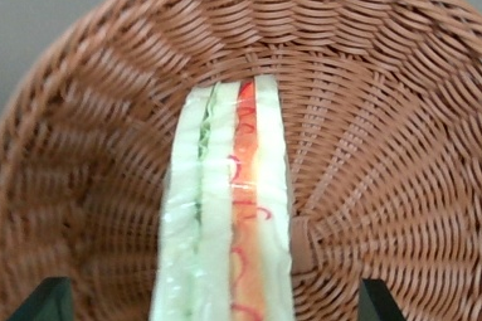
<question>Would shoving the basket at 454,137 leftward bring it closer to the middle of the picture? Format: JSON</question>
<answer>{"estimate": "yes"}</answer>
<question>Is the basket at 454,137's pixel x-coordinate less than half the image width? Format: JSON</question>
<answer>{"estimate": "no"}</answer>
